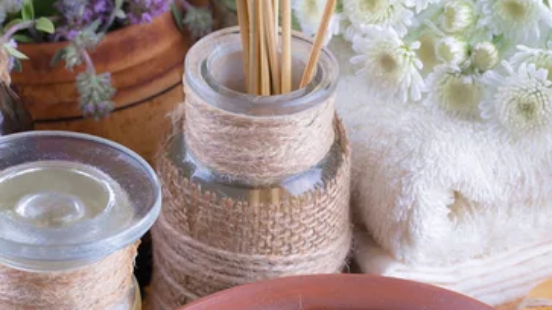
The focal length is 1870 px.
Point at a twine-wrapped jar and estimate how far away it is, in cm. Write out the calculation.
Position in the image: (248, 180)
Edges: (218, 289), (297, 34)
Apparent size = sqrt((297 - 218)**2 + (289 - 34)**2) = 267 px
Real size ~ 7.9 cm
Depth = focal length * real size / apparent size = 1870 * 7.9 / 267 = 55.3 cm
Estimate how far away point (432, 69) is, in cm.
60.3
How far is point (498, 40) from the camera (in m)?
0.60
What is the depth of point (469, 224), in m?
0.59
